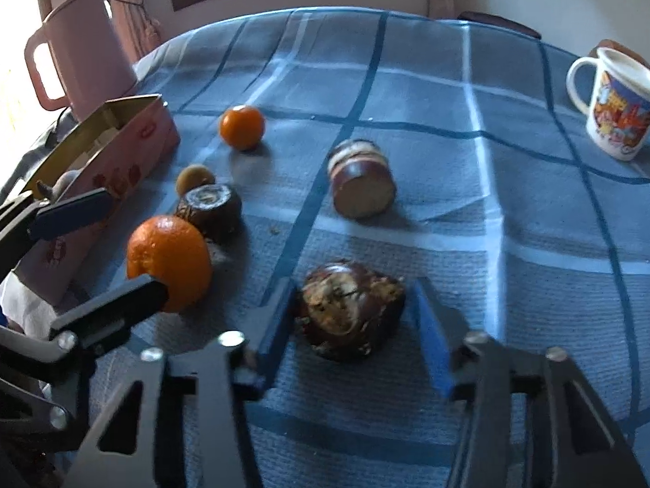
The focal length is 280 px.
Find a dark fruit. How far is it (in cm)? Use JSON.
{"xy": [353, 314], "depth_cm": 9.4}
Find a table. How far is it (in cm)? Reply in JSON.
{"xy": [500, 219], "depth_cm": 14.1}
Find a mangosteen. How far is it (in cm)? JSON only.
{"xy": [210, 210], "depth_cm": 13.4}
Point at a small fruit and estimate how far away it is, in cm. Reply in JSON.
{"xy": [195, 178], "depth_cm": 15.5}
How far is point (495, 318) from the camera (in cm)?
11.1
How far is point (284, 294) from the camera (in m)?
0.102
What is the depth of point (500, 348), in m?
0.069
